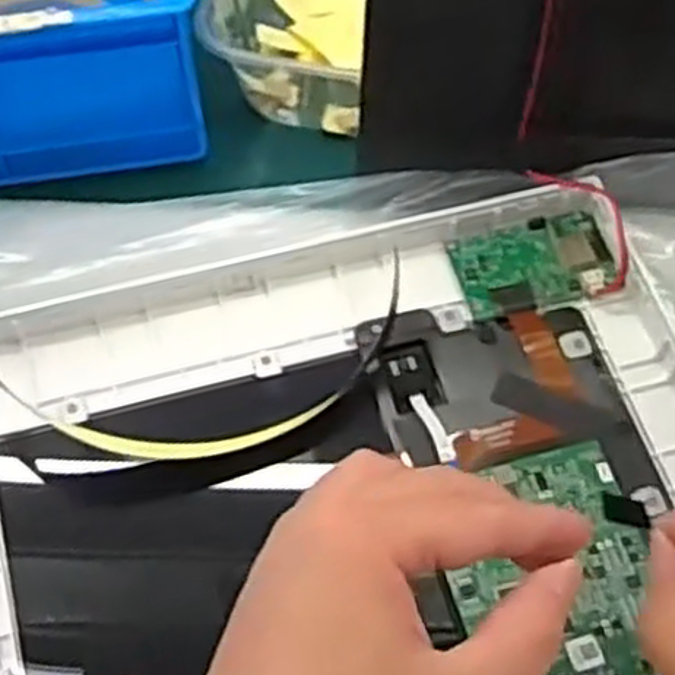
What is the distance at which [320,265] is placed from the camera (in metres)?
0.428

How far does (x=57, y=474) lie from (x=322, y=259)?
13.6 cm

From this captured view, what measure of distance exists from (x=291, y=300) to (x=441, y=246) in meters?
0.066

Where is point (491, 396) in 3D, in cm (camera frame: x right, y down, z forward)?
(5.8, 2.3, 39.4)

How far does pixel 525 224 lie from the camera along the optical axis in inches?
17.22

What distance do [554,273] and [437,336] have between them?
5.7 centimetres

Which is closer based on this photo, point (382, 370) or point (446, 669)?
point (446, 669)

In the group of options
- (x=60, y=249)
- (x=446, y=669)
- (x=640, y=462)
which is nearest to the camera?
(x=446, y=669)

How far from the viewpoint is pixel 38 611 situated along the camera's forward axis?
353mm

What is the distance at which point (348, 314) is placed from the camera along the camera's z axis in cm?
41.7

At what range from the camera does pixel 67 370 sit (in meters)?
0.402

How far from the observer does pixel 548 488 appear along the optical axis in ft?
1.198

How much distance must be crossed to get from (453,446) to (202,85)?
8.44 inches

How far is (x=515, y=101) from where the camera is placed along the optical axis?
0.416m

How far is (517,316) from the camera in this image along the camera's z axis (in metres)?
0.413

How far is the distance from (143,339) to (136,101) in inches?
4.30

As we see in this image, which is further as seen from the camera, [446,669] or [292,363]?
[292,363]

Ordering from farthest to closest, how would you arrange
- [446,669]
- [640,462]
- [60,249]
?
[60,249], [640,462], [446,669]

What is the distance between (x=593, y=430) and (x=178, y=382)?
157 mm

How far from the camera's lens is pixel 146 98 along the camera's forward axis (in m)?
0.453

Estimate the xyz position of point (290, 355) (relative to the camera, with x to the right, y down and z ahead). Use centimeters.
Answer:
(-1.8, 0.8, 40.6)

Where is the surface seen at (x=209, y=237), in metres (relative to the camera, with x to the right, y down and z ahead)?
(-0.051, -0.039, 0.424)

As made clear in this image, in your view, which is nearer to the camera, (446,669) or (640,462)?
(446,669)
